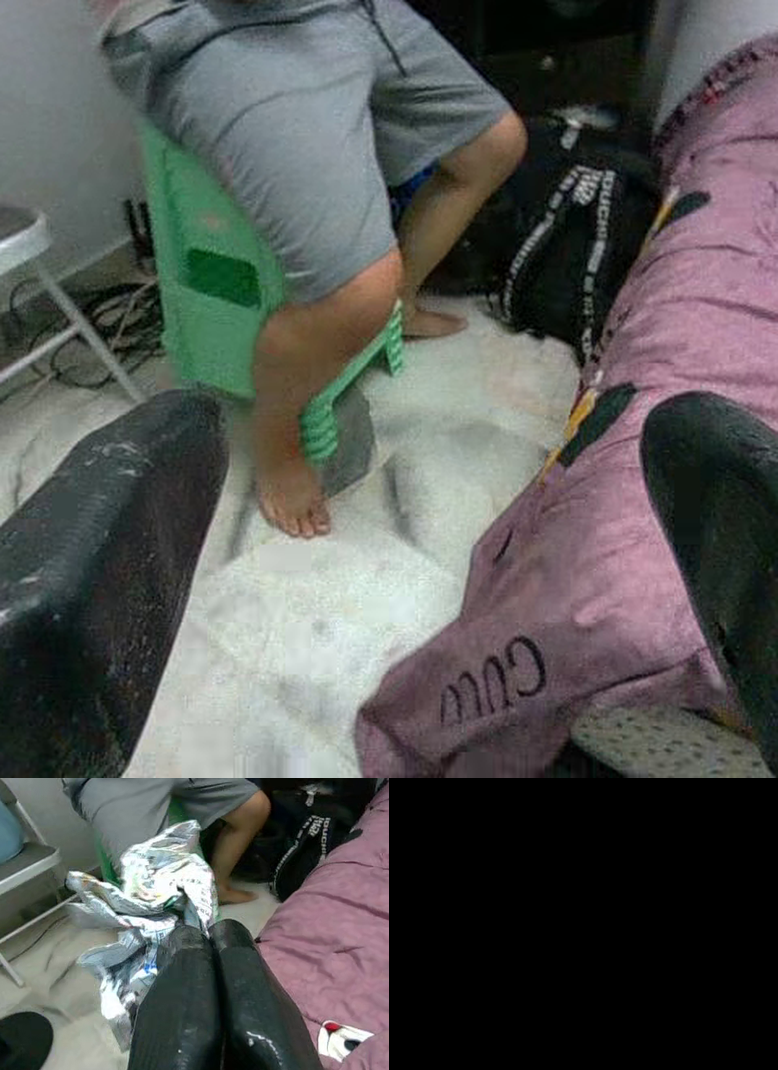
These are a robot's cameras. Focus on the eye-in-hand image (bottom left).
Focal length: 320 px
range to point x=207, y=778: 948 mm
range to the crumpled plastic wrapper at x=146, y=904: 116 mm
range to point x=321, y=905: 578 mm
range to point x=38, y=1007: 1087 mm
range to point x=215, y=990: 66 mm
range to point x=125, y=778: 847 mm
